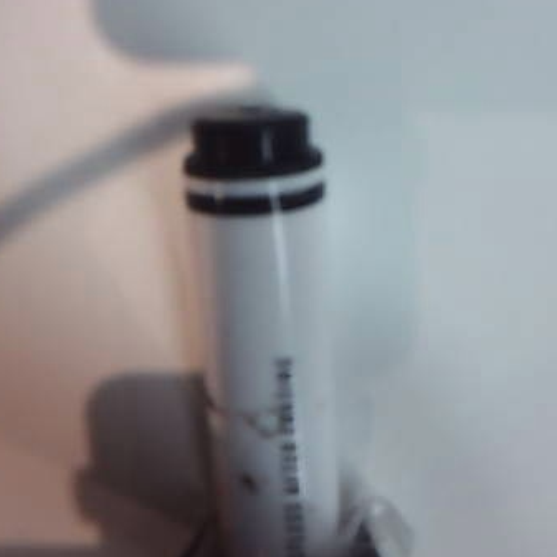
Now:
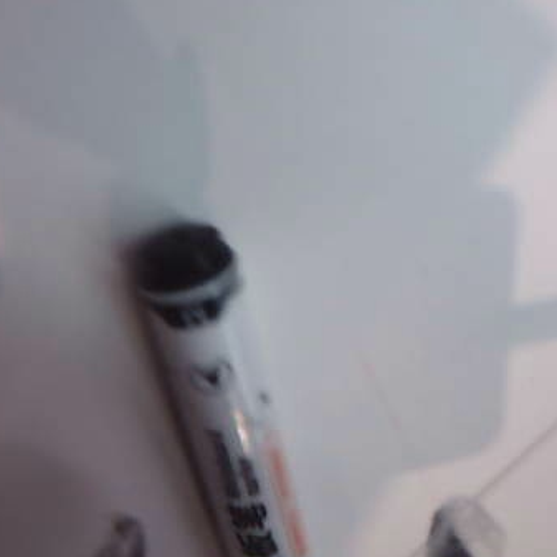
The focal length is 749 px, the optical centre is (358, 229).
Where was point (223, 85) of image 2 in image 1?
out of view
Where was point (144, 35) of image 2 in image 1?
out of view
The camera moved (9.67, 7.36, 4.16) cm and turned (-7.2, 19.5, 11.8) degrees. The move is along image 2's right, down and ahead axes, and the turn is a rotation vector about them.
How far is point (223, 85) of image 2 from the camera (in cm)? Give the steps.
Same point in image 1: out of view, so can't triangulate
Depth by eye ~ 12.0 cm
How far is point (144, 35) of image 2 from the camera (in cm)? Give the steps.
Same point in image 1: out of view, so can't triangulate
Depth by eye ~ 11.3 cm
